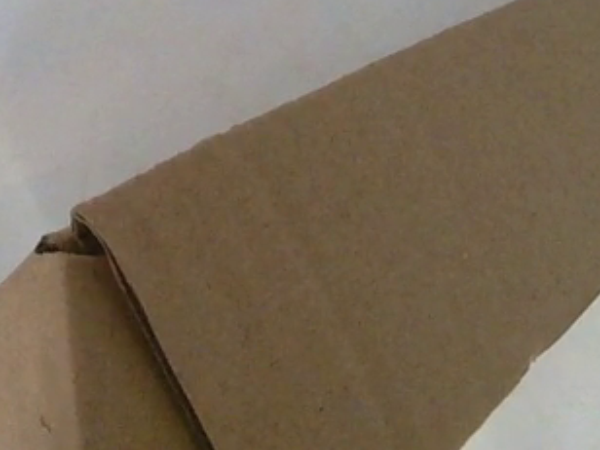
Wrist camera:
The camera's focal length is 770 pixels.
The scene depth at point (273, 6) is 9.8 inches.
The actual distance between point (285, 382) and point (336, 201) is close to 1.1 inches.
Of point (421, 14) and point (80, 59), the one in front from the camera's view is point (421, 14).
Point (285, 382) has a depth from the camera of 3.5 inches.
Measured from the camera, point (410, 22) is 8.8 inches away.
The distance from the camera to point (336, 201) is 4.1 inches.
